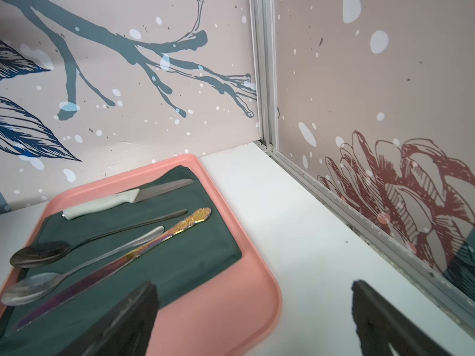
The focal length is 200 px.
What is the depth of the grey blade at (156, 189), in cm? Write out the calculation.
True span ≈ 9.6 cm
Edge pixels: (137, 196), (190, 179)
Span in the image = √((190 − 137)² + (196 − 179)²) = 56 px
Distance from the camera = focal length × true span ÷ span in the image = 200 × 9.6 ÷ 56 = 34.3 cm
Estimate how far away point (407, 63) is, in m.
0.240
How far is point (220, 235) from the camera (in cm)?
25.7
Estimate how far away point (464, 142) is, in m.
0.214
